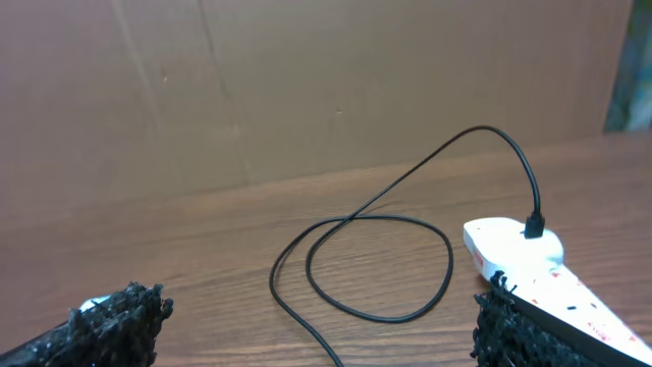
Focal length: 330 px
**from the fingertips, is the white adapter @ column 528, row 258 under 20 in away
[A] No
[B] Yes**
B

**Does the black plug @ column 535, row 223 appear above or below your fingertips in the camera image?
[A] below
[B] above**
B

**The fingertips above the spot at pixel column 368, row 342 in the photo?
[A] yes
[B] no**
A

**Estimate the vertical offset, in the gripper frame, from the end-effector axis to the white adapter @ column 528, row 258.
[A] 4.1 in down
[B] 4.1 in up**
A

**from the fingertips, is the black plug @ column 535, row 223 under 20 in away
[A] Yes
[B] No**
A

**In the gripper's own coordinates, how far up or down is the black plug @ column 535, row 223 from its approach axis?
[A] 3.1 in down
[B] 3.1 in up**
A

